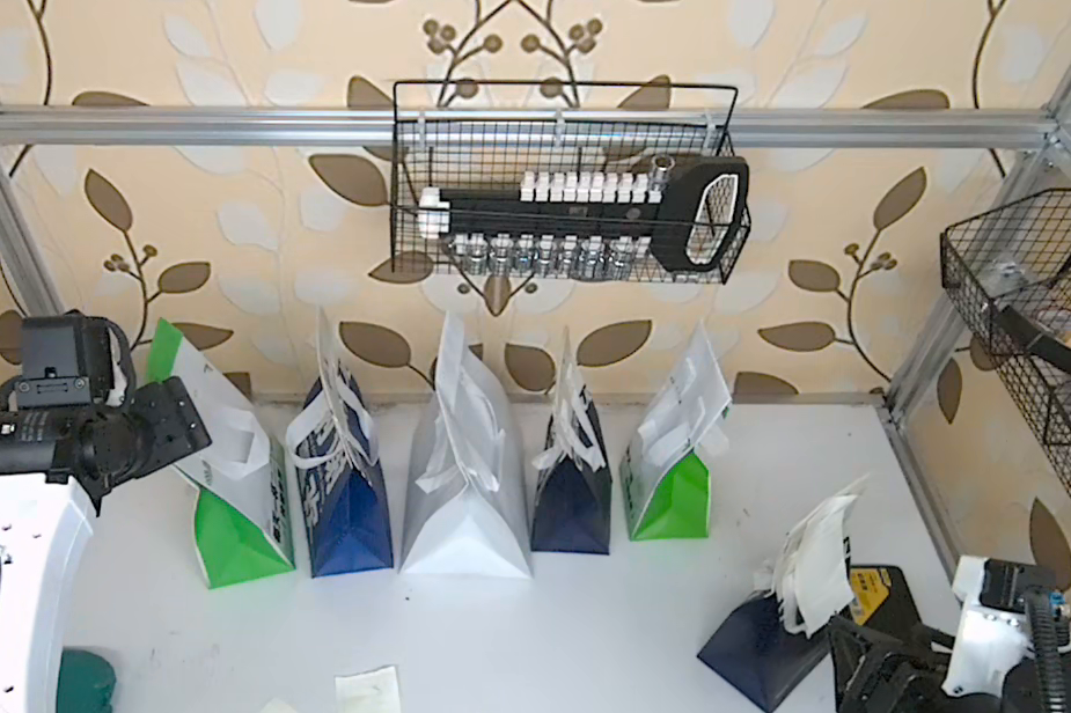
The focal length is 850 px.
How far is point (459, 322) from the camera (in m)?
0.989
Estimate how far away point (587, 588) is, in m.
1.040
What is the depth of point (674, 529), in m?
1.058
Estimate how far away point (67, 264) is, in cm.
110.5
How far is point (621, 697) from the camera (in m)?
0.916
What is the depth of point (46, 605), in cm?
49.2
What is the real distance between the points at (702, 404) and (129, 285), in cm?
74.3
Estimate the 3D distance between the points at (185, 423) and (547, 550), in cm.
49.8
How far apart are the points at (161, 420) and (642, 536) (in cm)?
60.9
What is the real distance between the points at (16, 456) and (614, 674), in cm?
66.3
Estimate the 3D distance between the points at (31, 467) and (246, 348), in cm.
70.3
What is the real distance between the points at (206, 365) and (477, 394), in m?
0.321
